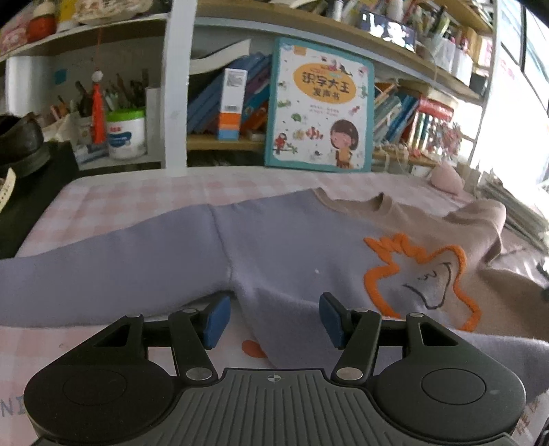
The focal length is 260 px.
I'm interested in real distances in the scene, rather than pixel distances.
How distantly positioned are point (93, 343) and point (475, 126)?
41.42 inches

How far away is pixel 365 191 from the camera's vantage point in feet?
1.489

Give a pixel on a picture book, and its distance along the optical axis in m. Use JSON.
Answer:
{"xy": [321, 106], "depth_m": 0.473}

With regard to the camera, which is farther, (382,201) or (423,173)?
(423,173)

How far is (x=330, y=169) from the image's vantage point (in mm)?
512

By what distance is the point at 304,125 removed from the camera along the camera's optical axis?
476mm

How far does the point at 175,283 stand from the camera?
197 millimetres

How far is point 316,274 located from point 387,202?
23.0 cm

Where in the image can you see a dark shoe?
(21, 144)

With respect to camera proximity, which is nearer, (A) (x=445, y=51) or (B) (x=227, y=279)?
(B) (x=227, y=279)

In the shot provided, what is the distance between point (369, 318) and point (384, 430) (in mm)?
55

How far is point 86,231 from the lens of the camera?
0.248 meters

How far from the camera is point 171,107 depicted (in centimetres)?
37.3

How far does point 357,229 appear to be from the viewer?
12.47 inches

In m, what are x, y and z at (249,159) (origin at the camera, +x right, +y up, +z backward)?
(-0.056, 0.167, -0.539)

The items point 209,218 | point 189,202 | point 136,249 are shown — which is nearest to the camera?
point 136,249

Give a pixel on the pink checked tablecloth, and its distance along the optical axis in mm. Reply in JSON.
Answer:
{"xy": [113, 202], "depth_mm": 310}

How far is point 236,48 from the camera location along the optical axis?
381 mm

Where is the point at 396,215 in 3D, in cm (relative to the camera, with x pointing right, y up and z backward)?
(18.8, 3.2, -36.5)

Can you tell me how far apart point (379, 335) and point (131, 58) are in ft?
2.557
